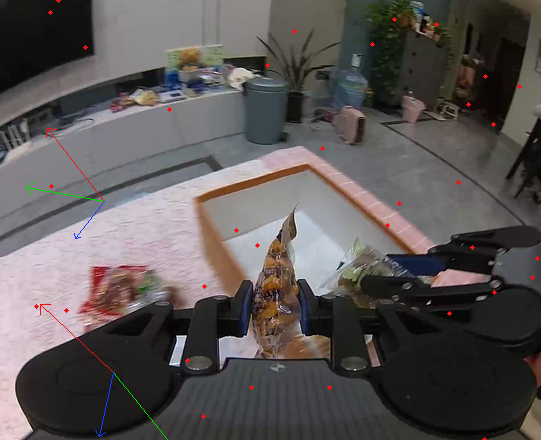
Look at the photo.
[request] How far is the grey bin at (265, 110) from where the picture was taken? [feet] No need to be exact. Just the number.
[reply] 5
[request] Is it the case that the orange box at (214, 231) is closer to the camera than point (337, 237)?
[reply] yes
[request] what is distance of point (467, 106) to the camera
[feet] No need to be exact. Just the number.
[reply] 11
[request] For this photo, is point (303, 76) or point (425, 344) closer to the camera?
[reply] point (425, 344)
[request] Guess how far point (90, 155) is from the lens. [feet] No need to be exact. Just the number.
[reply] 4
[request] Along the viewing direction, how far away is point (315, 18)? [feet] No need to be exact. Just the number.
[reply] 5
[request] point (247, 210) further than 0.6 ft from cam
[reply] yes
